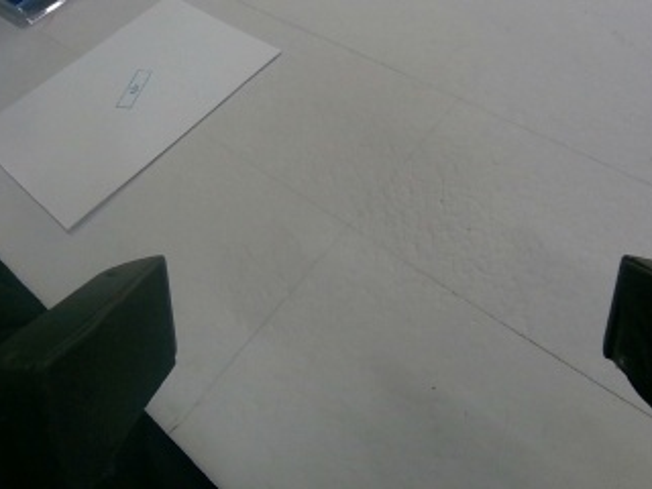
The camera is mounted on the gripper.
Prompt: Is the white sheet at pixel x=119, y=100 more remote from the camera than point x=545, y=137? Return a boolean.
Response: true

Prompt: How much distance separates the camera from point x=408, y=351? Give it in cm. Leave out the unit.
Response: 16.7

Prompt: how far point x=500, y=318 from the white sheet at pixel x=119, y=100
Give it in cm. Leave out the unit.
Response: 23.0

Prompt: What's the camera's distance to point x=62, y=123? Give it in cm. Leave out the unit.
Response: 25.1

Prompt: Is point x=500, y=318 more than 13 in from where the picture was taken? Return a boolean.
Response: false

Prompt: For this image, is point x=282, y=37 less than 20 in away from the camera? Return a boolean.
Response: true

